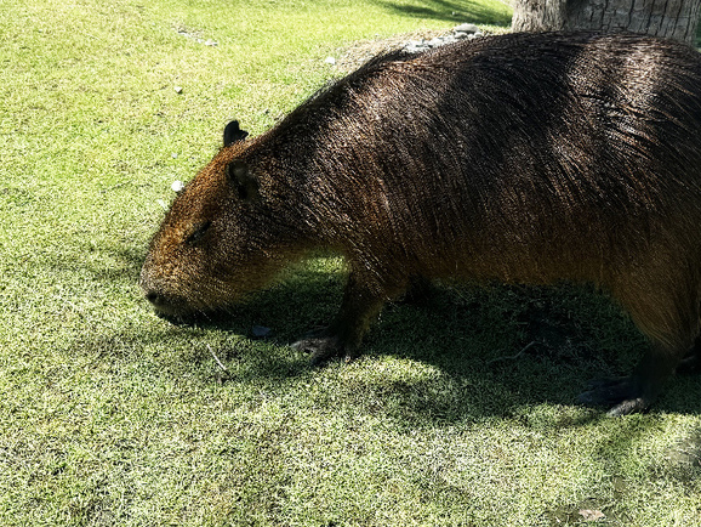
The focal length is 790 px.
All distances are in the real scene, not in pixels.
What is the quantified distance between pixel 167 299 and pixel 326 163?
761mm

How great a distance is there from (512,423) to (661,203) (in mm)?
868

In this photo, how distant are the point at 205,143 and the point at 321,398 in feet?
5.60

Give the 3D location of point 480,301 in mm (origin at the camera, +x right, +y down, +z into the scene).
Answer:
(531, 154, 3195)

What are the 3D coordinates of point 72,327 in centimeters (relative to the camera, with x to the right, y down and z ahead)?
(-95, 21, 282)

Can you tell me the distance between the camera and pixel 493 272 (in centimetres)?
258

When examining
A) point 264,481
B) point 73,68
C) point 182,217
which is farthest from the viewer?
point 73,68

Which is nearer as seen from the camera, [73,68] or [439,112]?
[439,112]

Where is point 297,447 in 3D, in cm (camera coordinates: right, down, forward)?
(-16, 56, 248)

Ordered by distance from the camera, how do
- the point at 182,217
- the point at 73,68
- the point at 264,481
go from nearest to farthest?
the point at 264,481 → the point at 182,217 → the point at 73,68

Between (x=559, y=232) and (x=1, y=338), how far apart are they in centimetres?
185

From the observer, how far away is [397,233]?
2.50 m

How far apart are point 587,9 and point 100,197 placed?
2.25 metres

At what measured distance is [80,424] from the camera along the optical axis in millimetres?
2486

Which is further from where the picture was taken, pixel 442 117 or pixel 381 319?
pixel 381 319

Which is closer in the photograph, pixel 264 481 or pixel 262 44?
pixel 264 481

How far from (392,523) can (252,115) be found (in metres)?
2.43

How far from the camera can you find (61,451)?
7.88ft

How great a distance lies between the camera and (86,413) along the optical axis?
2522mm

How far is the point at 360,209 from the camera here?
252 centimetres

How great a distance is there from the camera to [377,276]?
2.60 m

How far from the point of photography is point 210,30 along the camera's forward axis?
5056mm

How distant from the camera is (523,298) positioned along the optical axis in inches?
127
